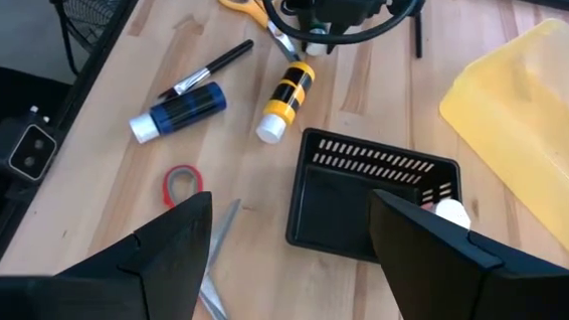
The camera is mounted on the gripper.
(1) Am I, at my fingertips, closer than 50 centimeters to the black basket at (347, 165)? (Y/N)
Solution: Y
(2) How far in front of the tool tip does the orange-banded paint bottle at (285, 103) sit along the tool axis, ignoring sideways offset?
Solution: Approximately 24.7 centimeters
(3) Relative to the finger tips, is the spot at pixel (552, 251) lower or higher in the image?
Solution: Lower
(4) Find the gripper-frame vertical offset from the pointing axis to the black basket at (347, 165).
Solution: Down by 7.7 centimeters
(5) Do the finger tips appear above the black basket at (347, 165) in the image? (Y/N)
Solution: N
